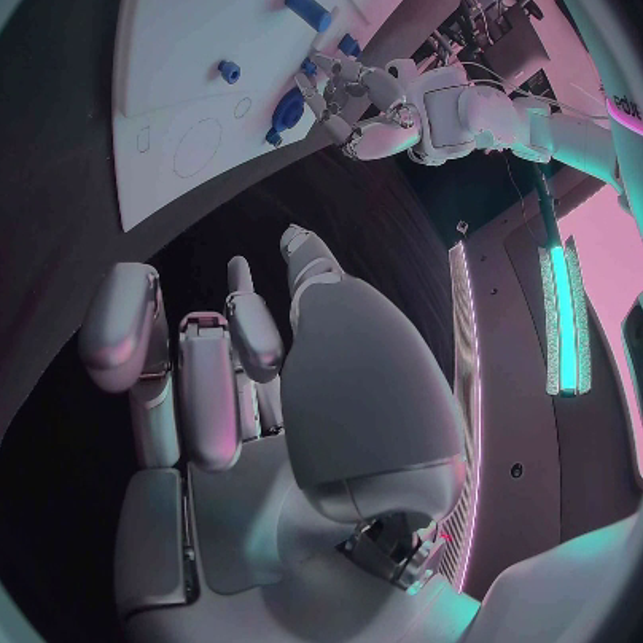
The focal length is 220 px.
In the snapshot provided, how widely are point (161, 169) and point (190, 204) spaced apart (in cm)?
10.7

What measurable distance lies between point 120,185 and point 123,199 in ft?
0.055

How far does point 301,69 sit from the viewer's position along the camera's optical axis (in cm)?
19.6

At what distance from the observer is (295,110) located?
24.6 centimetres

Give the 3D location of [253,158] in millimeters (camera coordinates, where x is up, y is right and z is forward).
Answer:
(221, -110, 307)

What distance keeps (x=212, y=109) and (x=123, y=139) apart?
0.091 metres

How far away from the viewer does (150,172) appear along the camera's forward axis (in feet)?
0.441

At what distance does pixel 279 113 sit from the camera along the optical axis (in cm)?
23.3

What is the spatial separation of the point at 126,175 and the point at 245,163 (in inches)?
8.77

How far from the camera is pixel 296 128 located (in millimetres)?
341

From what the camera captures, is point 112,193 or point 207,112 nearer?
point 112,193

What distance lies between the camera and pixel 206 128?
0.157m

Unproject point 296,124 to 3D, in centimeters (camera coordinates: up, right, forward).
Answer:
(29.4, -3.9, 33.1)

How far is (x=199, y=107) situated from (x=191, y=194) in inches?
4.82

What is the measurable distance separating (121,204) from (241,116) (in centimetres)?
15.1

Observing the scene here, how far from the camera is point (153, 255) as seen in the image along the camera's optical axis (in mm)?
252

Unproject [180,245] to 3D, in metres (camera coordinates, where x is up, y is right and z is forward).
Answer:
(0.100, -0.232, 0.296)

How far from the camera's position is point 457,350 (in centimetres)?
199.3

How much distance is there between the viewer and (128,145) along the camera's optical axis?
93mm
